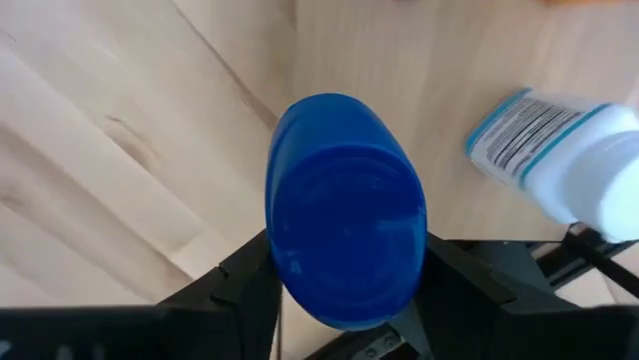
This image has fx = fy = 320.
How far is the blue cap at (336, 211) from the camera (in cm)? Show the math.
True size ≈ 3.8 cm
Opposite edges: (267, 215), (424, 207)
Size in the image = √((424 - 267)² + (215 - 207)²) = 157 px
Distance = focal length · true size / size in the image = 320 · 3.8 / 157 = 7.7 cm
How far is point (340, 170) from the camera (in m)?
0.075
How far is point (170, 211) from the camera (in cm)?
23.9
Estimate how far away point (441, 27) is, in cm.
16.3
